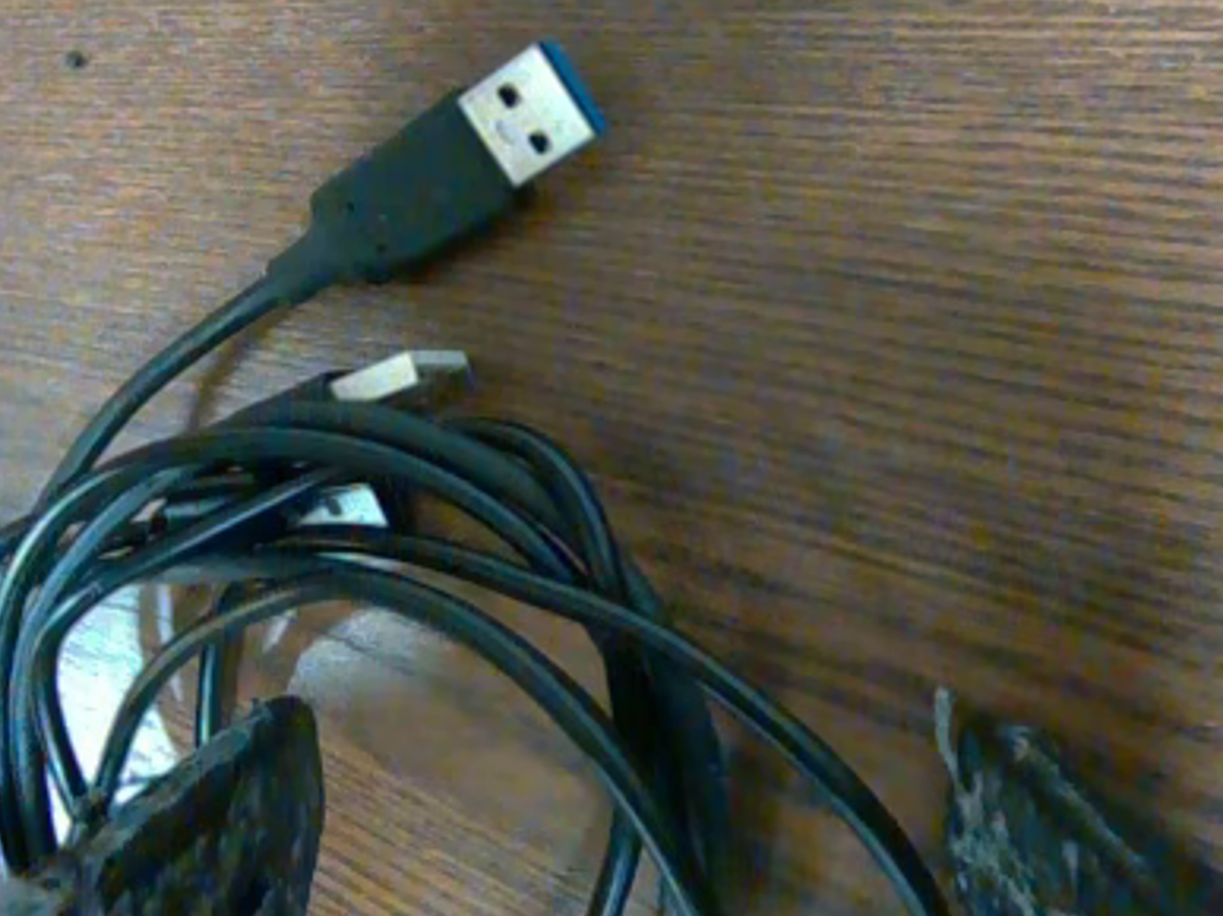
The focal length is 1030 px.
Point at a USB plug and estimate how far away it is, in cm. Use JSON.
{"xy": [425, 191], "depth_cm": 12.3}
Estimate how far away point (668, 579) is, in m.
0.115
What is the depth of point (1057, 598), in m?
0.096
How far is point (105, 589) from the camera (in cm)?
12.7
